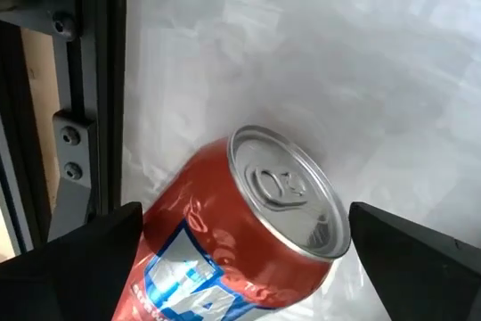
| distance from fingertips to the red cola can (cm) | 3 |
